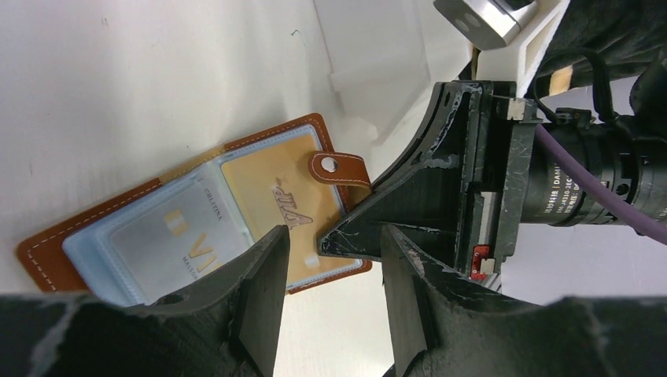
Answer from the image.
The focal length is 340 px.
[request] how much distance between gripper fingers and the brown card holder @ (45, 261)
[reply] 4.4 inches
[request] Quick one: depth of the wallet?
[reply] 7.6 inches
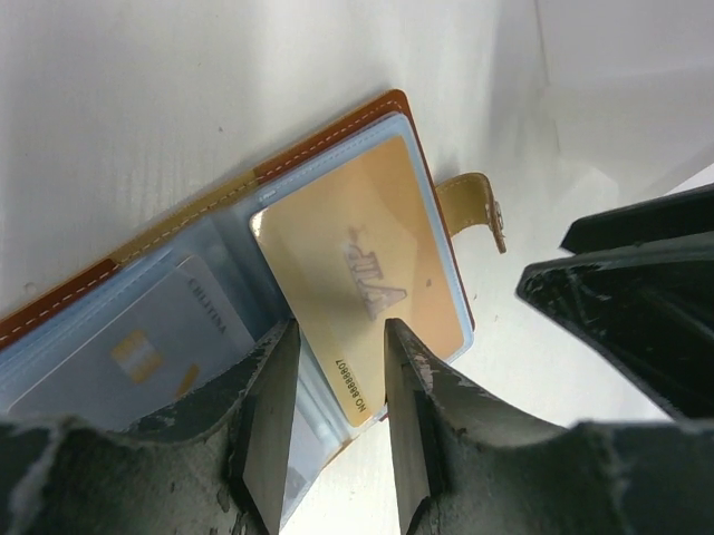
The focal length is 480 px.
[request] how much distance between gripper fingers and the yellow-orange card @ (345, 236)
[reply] 1.1 inches
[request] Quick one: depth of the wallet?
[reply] 5.5 inches
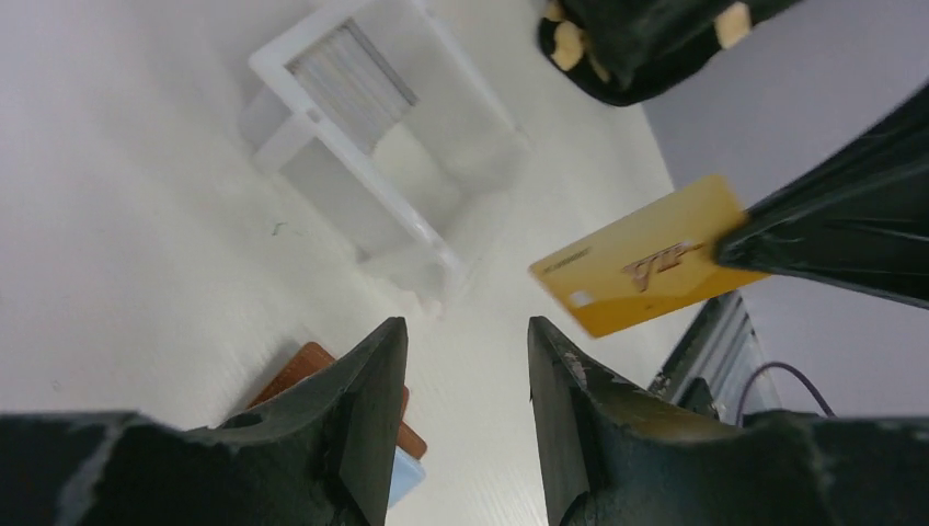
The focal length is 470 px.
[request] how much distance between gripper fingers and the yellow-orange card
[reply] 3.5 inches
